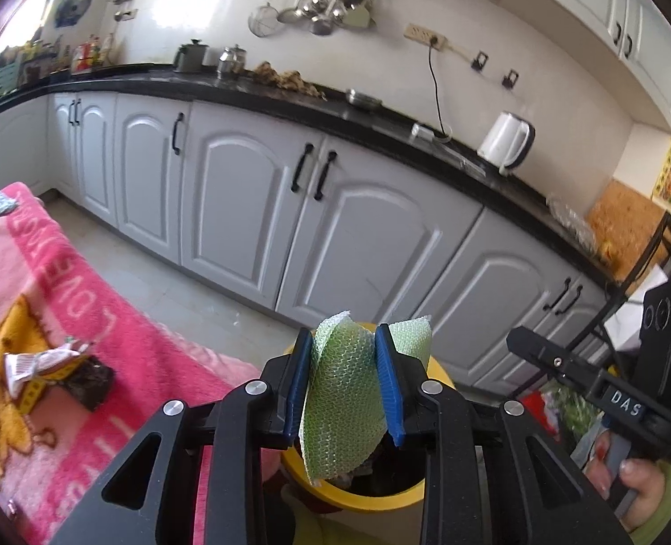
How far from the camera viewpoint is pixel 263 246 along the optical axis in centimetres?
76.8

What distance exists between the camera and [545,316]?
25.96 inches

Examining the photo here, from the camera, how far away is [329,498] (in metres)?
0.21

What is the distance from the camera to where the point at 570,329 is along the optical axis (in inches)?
25.84

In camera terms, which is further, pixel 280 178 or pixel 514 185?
pixel 514 185

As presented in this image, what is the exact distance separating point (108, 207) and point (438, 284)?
1309 millimetres

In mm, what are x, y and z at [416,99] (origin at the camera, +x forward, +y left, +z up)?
(891, -315, 679)

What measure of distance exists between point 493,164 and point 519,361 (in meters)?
0.71

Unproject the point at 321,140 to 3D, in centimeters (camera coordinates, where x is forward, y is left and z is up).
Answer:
(56.1, 3.2, 29.4)

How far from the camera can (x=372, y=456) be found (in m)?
0.44

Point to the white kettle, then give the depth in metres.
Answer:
[505, 139], 0.733 metres

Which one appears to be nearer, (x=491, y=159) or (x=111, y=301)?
(x=111, y=301)

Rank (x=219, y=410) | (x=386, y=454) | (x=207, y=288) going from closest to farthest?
(x=219, y=410), (x=386, y=454), (x=207, y=288)

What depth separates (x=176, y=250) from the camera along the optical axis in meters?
0.87

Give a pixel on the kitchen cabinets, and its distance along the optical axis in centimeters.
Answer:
(353, 237), 68.0 centimeters

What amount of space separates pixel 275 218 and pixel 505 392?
1.08 meters

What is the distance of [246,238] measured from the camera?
0.77 meters

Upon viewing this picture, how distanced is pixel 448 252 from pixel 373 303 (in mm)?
262

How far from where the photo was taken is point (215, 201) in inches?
28.30

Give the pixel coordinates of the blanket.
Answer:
[64,273]
